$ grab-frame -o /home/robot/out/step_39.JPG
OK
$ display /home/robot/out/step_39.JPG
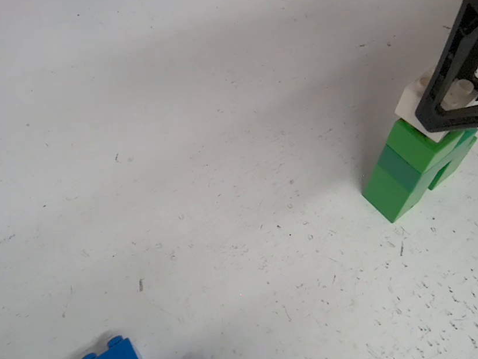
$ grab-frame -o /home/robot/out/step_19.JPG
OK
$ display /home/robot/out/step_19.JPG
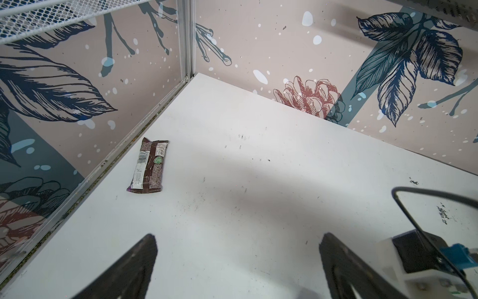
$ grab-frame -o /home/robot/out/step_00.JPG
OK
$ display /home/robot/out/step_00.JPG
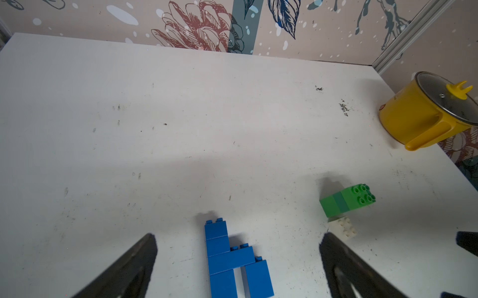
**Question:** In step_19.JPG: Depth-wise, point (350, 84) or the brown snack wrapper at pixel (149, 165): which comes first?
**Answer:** brown snack wrapper at pixel (149, 165)

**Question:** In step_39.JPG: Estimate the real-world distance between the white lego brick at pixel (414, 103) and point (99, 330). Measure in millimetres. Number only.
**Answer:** 236

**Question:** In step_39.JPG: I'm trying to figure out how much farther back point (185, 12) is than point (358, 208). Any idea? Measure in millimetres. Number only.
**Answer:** 146

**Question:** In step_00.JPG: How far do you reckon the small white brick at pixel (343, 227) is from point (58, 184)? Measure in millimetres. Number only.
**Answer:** 468

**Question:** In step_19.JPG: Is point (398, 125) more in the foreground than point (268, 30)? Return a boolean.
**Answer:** false

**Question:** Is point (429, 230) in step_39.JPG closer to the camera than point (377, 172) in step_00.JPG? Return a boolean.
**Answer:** true

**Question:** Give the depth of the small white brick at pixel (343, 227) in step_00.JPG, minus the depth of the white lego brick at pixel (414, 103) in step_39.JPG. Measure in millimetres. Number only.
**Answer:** 63

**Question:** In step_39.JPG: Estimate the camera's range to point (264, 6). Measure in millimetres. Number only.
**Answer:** 457

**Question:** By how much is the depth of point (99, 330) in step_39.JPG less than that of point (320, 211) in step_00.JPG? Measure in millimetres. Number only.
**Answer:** 75

